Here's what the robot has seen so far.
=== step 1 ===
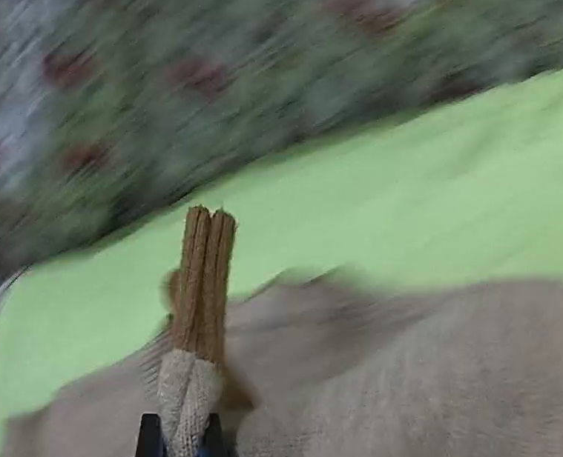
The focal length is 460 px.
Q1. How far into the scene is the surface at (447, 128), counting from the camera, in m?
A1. 0.316 meters.

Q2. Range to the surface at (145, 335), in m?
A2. 0.339 meters.

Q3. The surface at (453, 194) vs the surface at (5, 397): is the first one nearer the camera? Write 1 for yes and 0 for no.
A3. 1

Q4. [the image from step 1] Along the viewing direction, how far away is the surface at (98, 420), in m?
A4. 0.280 meters.

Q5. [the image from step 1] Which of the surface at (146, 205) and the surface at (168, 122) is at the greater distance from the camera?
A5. The surface at (146, 205).

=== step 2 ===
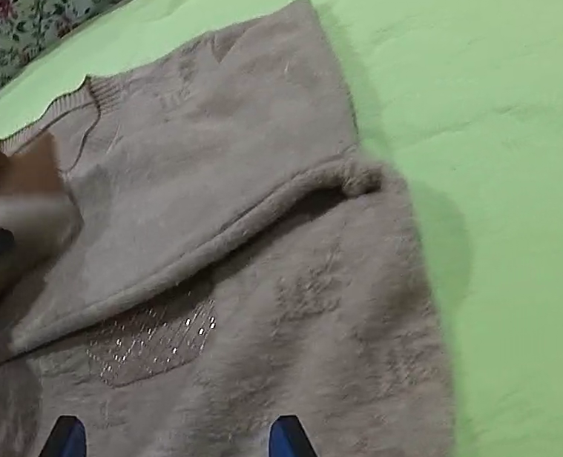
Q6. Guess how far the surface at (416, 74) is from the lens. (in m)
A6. 0.230 meters.

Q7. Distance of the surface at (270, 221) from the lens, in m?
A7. 0.203 meters.

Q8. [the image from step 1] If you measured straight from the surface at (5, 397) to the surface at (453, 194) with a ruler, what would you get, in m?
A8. 0.458 meters.

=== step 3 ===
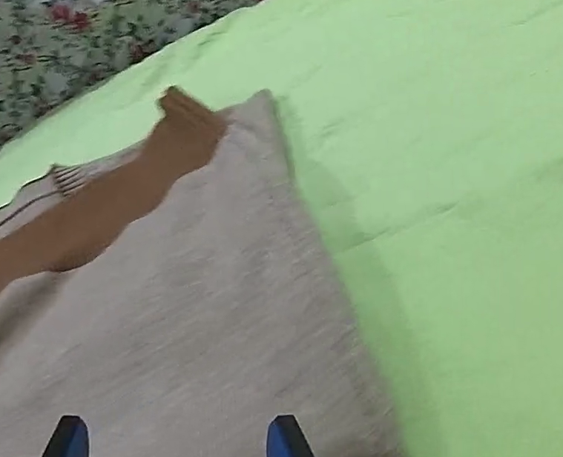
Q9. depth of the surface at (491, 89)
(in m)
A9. 0.237 meters.

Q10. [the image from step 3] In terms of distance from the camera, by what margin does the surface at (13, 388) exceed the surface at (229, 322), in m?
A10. 0.029 meters.

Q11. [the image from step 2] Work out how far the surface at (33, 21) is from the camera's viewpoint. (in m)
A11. 0.446 meters.

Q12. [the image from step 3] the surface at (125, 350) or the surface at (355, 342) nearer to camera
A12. The surface at (355, 342).

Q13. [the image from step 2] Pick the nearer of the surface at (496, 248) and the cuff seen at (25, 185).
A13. The surface at (496, 248).

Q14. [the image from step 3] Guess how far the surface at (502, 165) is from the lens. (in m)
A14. 0.200 meters.

